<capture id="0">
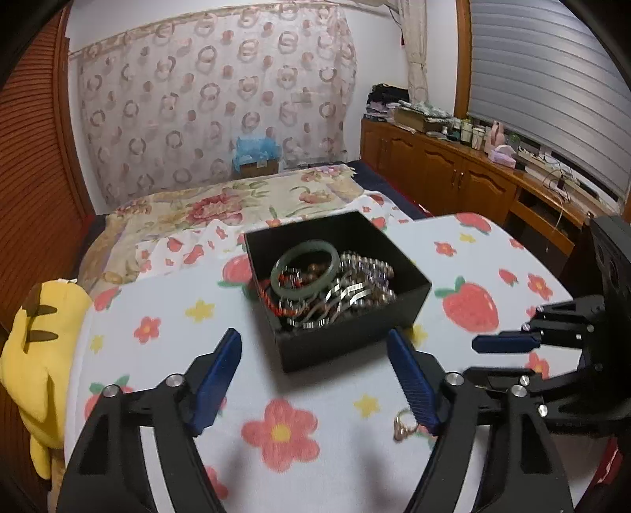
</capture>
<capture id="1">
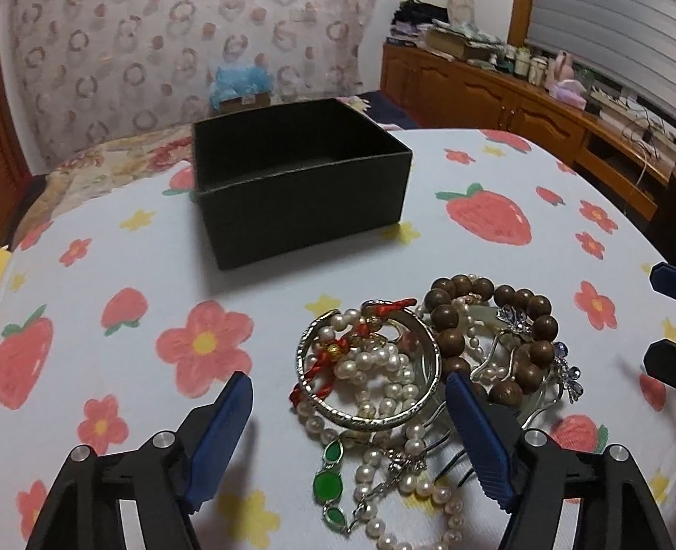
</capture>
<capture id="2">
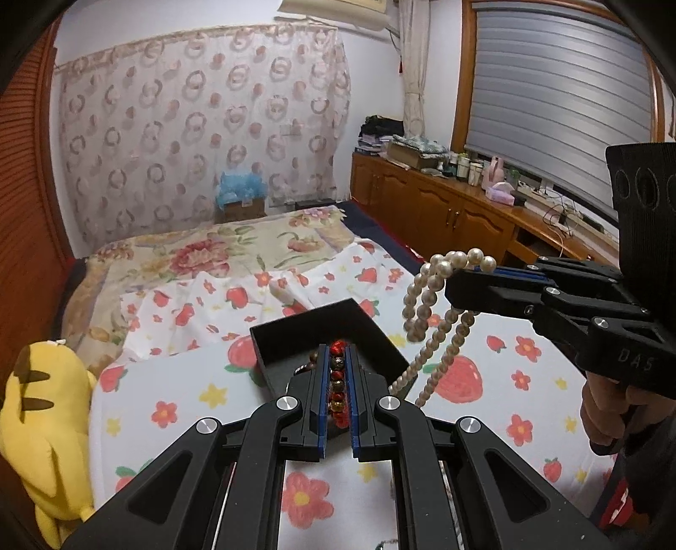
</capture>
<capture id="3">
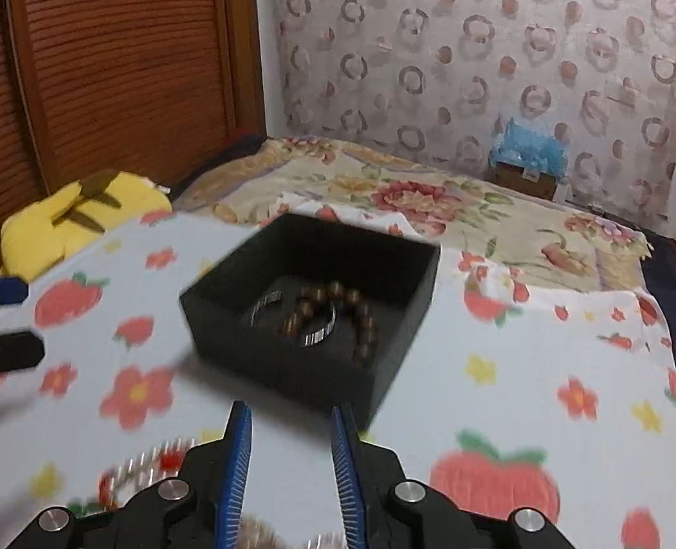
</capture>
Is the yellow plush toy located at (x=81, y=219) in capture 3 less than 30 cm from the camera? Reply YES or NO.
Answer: NO
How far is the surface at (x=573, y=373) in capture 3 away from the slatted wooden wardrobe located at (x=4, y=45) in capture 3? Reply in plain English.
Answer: approx 111.3 cm
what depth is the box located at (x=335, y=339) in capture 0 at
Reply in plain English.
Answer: 16.9 cm, roughly.
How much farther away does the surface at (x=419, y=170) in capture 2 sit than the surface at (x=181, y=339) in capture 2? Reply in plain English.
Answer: The gap is 101.2 cm.
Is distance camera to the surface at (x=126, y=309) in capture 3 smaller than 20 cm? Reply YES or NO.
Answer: NO
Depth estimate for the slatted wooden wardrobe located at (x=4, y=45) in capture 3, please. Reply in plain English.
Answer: The slatted wooden wardrobe located at (x=4, y=45) in capture 3 sits about 53.1 cm away.
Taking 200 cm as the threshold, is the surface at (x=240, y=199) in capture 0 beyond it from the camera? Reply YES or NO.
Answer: NO
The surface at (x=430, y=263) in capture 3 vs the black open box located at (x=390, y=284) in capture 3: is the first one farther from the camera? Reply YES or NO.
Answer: NO
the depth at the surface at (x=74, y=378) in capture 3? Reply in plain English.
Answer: The depth is 23.8 cm.
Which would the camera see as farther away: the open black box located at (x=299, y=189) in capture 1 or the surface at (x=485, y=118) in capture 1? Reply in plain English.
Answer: The surface at (x=485, y=118) in capture 1 is further away.
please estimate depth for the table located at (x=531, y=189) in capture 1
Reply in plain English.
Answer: Close to 27.8 cm.
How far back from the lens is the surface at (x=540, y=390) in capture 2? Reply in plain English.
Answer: About 26.8 cm from the camera.
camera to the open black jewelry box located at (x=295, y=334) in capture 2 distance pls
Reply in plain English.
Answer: Roughly 29.6 cm.
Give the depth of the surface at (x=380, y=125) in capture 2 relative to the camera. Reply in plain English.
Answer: Roughly 178.3 cm from the viewpoint.
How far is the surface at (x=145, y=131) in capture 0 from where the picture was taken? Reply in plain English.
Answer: Maybe 130.0 cm.
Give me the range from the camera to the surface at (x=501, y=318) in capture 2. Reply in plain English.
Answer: Roughly 38.8 cm from the viewpoint.
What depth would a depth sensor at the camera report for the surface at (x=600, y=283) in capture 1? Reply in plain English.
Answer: It's roughly 19.2 cm from the lens.
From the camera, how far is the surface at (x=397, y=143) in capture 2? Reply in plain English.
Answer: Estimated at 157.6 cm.
